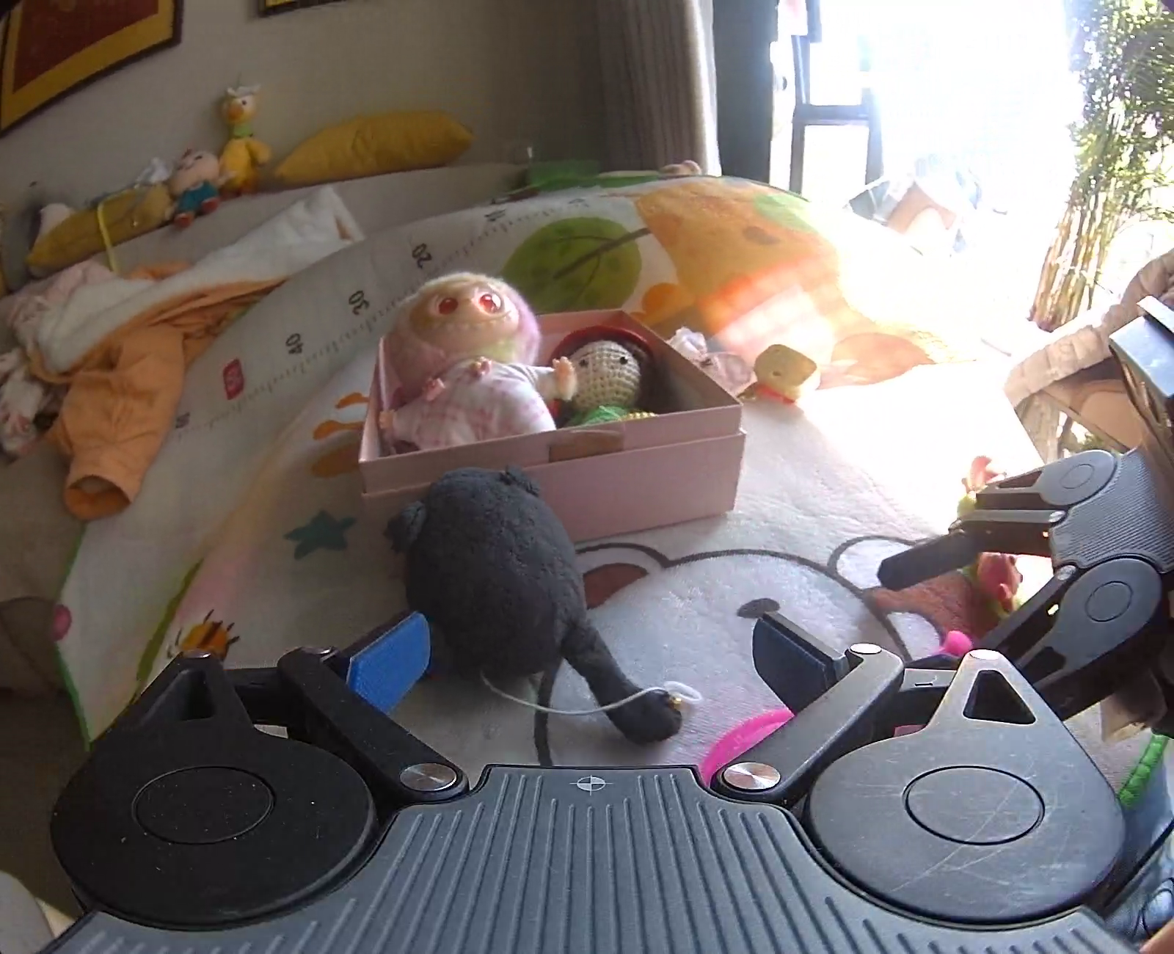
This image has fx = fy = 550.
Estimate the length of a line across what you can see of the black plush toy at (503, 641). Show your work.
Physical size: about 5.9 cm
Edges: (456, 672), (584, 588)
Size in pixels = sqrt((584 - 456)^2 + (672 - 588)^2) = 153 px
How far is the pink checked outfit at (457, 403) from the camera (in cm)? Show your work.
Physical size: about 9.2 cm
Edges: (394, 413), (554, 388)
Size in pixels = sqrt((554 - 394)^2 + (413 - 388)^2) = 162 px
Distance = focal length * physical size / size in pixels = 550 * 9.2 / 162 = 31.2 cm
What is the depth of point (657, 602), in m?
0.257
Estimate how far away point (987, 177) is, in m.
1.193
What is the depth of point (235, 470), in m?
0.532
